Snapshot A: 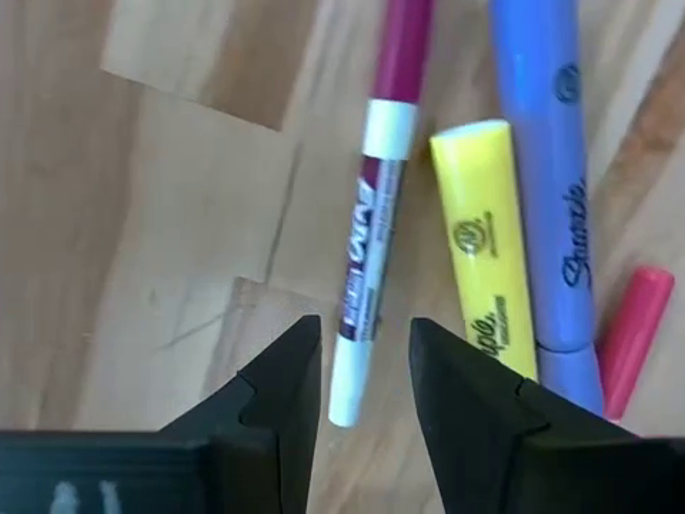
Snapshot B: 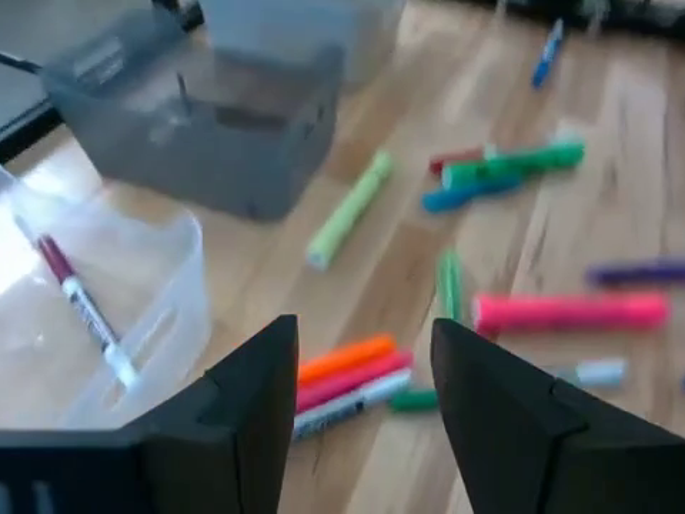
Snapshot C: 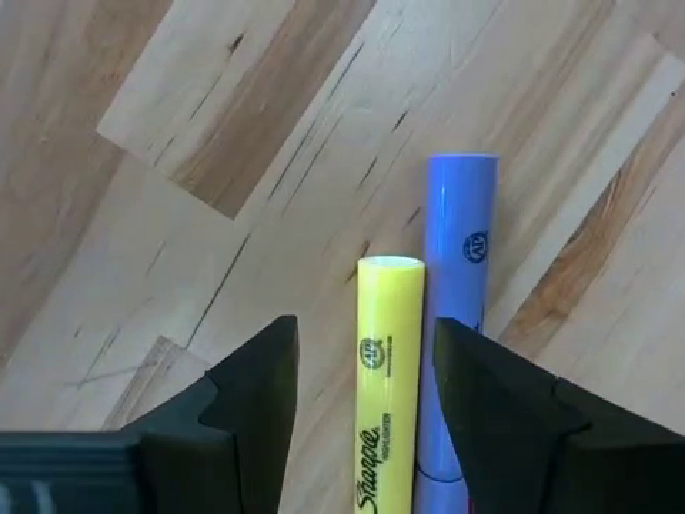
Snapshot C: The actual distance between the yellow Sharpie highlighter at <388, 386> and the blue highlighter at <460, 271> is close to 36 mm.
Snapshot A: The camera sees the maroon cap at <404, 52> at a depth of 106 mm.
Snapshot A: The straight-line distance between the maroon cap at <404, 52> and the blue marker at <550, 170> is 44 mm.
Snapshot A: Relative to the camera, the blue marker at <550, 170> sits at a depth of 110 mm.
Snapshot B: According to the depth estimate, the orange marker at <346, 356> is 263 mm from the camera.
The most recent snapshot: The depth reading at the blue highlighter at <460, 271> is 124 mm.
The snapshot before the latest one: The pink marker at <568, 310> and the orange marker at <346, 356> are 137 mm apart.
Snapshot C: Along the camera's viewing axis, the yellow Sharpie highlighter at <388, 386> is 126 mm out.
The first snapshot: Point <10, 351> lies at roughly 124 mm from the camera.
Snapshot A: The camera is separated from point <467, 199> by 110 mm.
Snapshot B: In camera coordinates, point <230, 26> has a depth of 453 mm.
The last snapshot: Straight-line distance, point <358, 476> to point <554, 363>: 72 mm.
